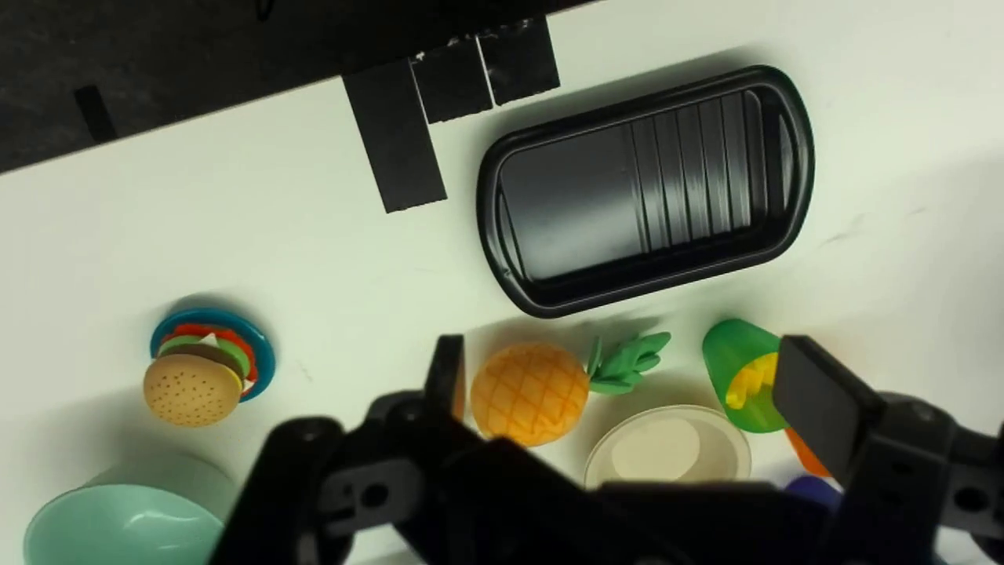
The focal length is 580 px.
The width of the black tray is 15 centimeters.
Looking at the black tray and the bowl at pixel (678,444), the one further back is the bowl.
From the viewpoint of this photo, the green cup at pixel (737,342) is 48 centimeters away.
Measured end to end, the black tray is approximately 26 centimeters.
